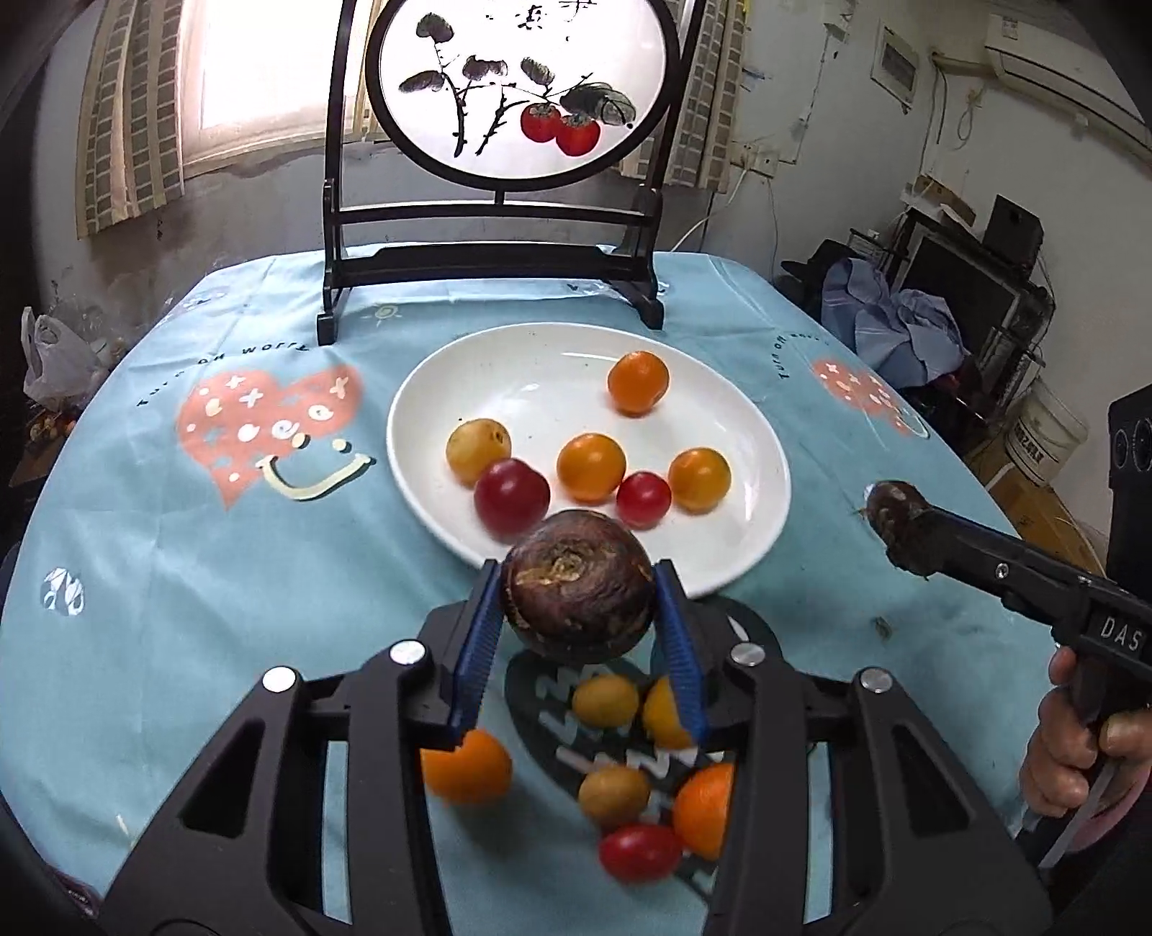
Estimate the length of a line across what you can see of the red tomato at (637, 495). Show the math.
Actual span ≈ 2.9 cm
Opposite edges: (622, 482), (661, 517)
Span in the image = √((661 − 622)² + (517 − 482)²) = 52 px
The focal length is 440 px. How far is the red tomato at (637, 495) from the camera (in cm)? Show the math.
Depth = focal length × actual span / span in the image = 440 × 2.9 / 52 = 24.5 cm
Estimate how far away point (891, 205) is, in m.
1.12
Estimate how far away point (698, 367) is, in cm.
35.1
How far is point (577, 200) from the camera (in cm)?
97.7
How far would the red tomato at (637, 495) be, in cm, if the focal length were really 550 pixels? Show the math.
Depth = focal length × actual span / span in the image = 550 × 2.9 / 52 = 30.7 cm
